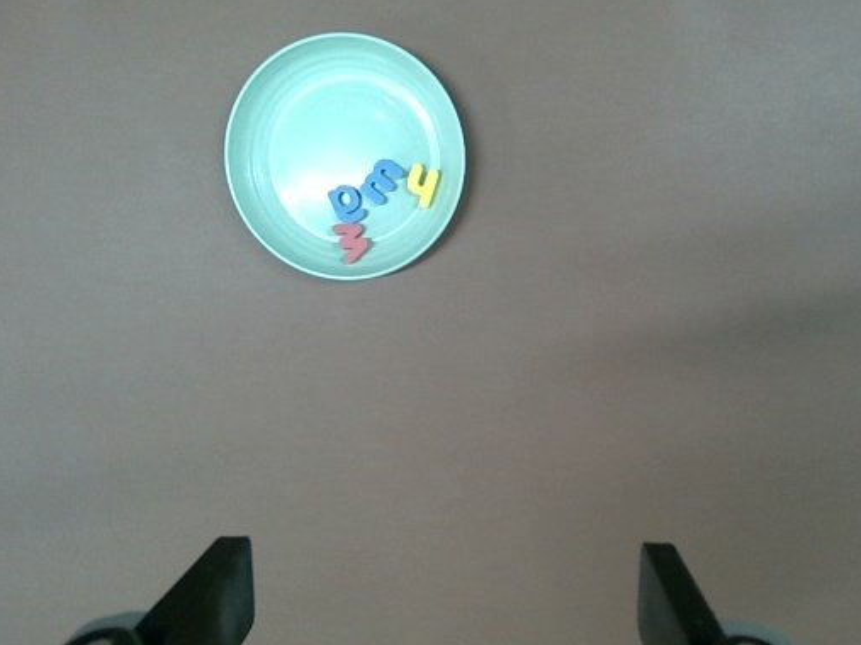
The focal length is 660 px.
1. Find the true width of the blue plate. Use inches.
7.8
2. please estimate depth for the blue plate
Use inches.
21.9
